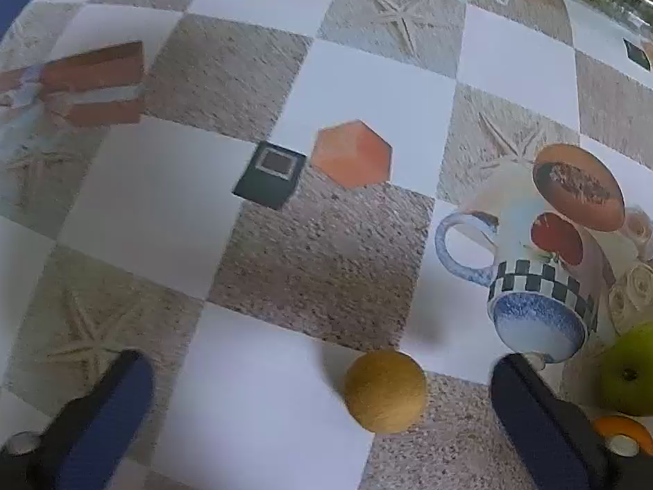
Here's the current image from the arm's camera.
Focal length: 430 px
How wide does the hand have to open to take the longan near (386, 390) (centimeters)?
2.5 centimetres
